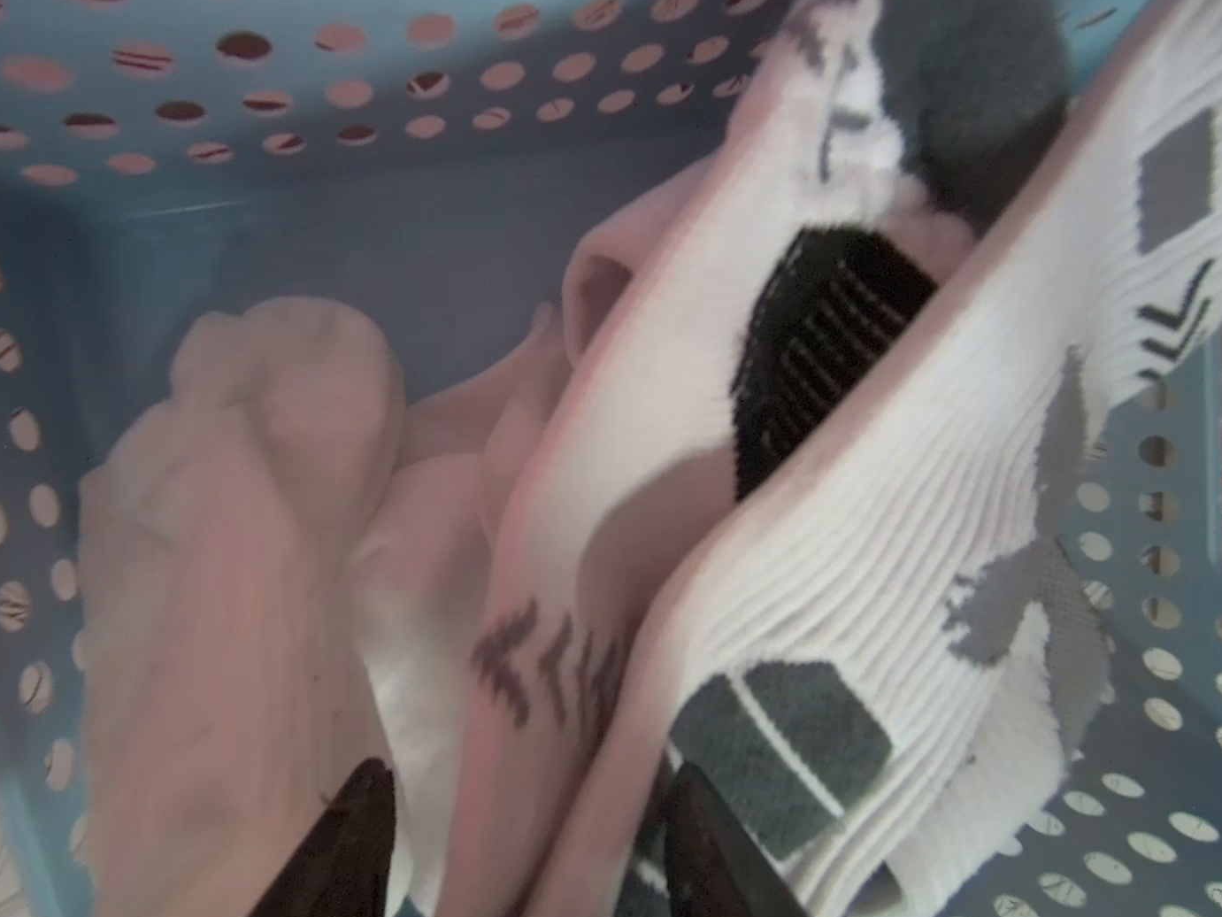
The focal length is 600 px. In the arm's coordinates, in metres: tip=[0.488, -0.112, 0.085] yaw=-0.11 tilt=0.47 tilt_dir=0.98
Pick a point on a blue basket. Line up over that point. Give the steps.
Blue basket: pixel (355, 213)
Where the gripper would land: (533, 796)
Offset right in the image ~ -0.029 m
Offset up in the image ~ 0.103 m
Image right, in the arm's axes = (cos(yaw), sin(yaw)) = (cos(-0.11), sin(-0.11)) = (0.994, -0.110)
Image up, in the arm's axes = (-sin(yaw), cos(yaw)) = (0.110, 0.994)
Move = offset right * image right + offset up * image up = -0.029 * (0.994, -0.110) + 0.103 * (0.110, 0.994) = (-0.017, 0.106) m
Goal = tip + move = (0.488, -0.112) + (-0.017, 0.106) = (0.471, -0.006) m
Length of the move = sqrt((-0.017)**2 + 0.106**2) = 0.107 m
Already lined up (within 0.02 m)? 0.107 >= 0.02, so no
